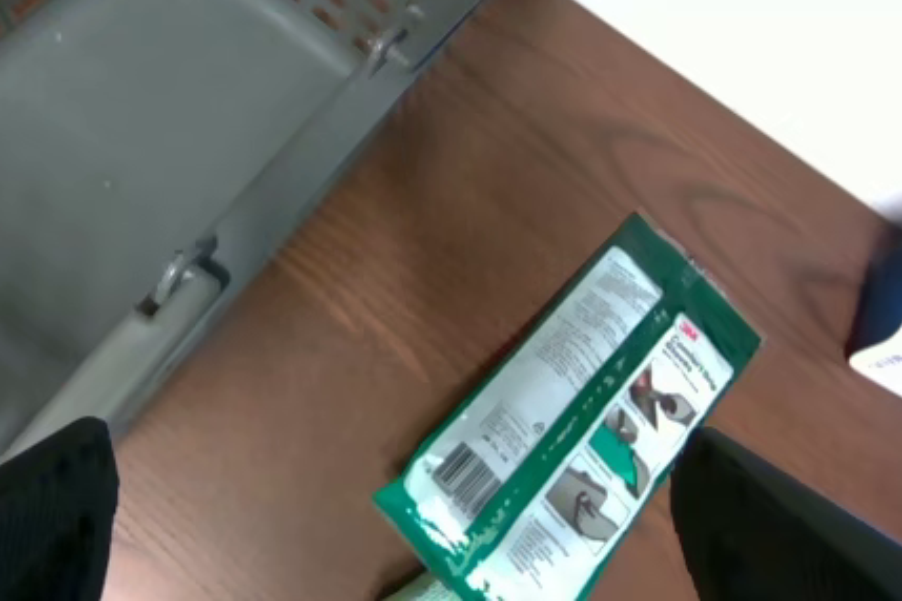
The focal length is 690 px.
Along the direction of approach, how far does the green packet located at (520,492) lie ahead of the tips? Close to 23.7 cm.
What vertical correction in the tool frame aligns the tool tip with the green packet? Around 26.6 cm down, I think.
My fingers vs the green packet: how far apart, left to right? 7.4 cm right or so.
